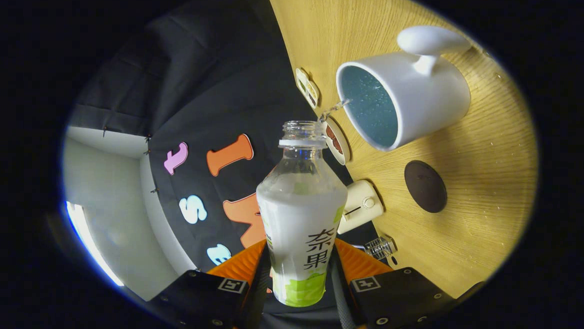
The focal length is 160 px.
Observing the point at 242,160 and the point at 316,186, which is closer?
the point at 316,186

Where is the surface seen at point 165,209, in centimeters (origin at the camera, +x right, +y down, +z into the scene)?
(-101.2, 38.6, 96.7)

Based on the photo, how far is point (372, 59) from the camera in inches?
2.75

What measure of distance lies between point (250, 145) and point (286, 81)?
47.2 centimetres

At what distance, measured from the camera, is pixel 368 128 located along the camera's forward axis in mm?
115

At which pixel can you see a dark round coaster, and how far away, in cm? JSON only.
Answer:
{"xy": [425, 186], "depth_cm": 18.9}

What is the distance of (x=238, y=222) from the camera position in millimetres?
778

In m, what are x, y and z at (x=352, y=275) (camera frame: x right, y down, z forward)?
(0.037, 0.079, 0.073)

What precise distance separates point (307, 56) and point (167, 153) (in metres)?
1.213

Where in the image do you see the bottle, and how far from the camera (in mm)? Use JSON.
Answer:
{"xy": [301, 220], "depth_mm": 86}

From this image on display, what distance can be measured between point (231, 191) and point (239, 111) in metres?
0.517

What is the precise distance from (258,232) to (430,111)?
0.836 meters

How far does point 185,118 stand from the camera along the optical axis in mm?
986

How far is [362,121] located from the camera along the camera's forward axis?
4.64 inches

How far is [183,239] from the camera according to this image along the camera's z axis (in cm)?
90.1

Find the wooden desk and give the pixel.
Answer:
(486, 195)

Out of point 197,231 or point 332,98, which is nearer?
point 332,98

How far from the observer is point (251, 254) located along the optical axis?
0.354 ft

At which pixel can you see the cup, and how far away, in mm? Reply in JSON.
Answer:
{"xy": [401, 94], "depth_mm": 62}

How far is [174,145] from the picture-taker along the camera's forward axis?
38.89 inches

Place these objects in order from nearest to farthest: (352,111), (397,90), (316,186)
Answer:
1. (397,90)
2. (316,186)
3. (352,111)
